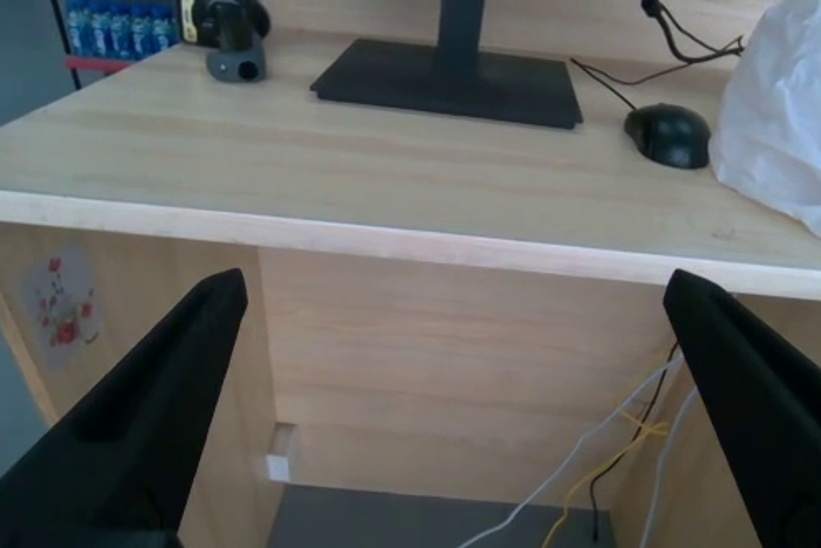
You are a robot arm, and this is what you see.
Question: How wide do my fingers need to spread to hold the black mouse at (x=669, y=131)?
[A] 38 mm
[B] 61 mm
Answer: B

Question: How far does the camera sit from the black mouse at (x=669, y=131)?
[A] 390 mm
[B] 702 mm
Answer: A

